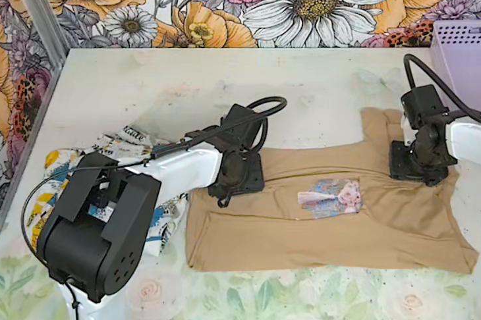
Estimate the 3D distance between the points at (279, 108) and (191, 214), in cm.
29.9
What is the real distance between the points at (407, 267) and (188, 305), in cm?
38.6
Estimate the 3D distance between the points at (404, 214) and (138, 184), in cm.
59.0
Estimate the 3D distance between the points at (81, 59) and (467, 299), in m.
1.00
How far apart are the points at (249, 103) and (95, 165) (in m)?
0.41
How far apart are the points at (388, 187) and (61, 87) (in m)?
0.77
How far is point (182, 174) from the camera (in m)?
0.62
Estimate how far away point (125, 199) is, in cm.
51.8
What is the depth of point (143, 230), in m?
0.53
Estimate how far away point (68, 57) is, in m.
1.24
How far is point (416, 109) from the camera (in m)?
0.85
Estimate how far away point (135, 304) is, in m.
0.86
